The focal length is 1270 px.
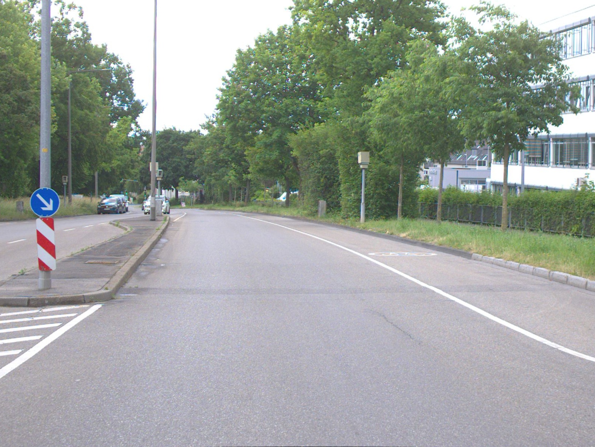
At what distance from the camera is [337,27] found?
55.2 m

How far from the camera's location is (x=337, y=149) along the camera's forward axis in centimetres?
6531

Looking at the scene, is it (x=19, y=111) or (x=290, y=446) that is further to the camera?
(x=19, y=111)

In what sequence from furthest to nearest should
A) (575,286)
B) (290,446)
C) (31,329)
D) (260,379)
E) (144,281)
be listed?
1. (144,281)
2. (575,286)
3. (31,329)
4. (260,379)
5. (290,446)

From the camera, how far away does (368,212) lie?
2148 inches

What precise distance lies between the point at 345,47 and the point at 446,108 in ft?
58.3

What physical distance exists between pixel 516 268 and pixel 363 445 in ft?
54.9

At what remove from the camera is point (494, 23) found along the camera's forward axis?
32.9 meters

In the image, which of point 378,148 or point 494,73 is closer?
point 494,73

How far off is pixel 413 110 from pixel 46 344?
29.9 meters

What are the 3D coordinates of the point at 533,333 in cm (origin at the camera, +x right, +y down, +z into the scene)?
(260, 120, 1404)

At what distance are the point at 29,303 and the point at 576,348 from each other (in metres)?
7.59

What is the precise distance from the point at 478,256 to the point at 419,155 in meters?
22.0

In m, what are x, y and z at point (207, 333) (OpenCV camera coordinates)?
(-1.00, 1.21, 14.15)

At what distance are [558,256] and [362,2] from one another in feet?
110

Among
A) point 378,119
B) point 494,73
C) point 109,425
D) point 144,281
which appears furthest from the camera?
point 378,119

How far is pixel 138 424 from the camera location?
866 cm

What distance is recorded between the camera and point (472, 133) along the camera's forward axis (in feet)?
133

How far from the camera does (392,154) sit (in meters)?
48.5

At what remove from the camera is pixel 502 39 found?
32.4 m

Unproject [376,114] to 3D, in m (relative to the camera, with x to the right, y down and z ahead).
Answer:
(3.00, -4.14, 48.68)

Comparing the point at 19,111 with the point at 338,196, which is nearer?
the point at 338,196

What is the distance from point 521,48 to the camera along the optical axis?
108 ft
